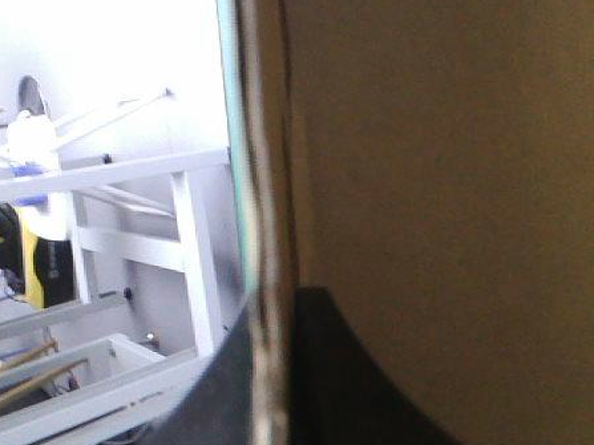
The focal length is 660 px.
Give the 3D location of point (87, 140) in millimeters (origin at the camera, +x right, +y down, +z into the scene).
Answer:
(-963, -378, 2977)

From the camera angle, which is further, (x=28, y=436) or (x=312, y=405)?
(x=28, y=436)

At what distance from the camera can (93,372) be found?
268.8cm

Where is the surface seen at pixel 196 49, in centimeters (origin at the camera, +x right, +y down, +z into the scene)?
(-35.0, -60.0, 223.1)

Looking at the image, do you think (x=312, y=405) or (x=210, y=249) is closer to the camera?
(x=312, y=405)

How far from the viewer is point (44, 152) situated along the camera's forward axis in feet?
7.008

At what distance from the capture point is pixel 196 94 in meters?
2.288

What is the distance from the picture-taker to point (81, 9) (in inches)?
112.30

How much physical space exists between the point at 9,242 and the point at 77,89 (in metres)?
0.998

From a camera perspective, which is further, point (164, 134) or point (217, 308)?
point (164, 134)

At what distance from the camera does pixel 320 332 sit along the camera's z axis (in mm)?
100

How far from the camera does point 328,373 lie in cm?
8.9

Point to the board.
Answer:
(498, 146)

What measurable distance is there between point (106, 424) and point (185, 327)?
625mm

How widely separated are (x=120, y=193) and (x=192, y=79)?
1.799 feet

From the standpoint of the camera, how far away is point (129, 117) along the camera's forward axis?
2688 millimetres

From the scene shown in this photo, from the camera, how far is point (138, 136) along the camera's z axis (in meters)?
2.663

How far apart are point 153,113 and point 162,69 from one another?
0.194 meters
